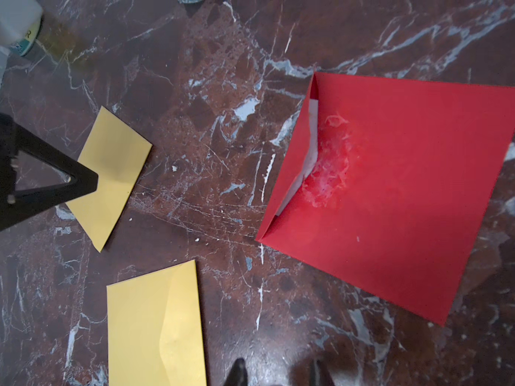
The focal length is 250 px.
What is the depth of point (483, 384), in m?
0.11
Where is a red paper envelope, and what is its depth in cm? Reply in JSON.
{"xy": [380, 218], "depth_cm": 13.6}
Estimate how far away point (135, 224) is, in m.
0.23
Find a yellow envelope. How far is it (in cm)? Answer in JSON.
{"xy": [156, 360], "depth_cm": 19.3}
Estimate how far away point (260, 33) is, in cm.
19.4
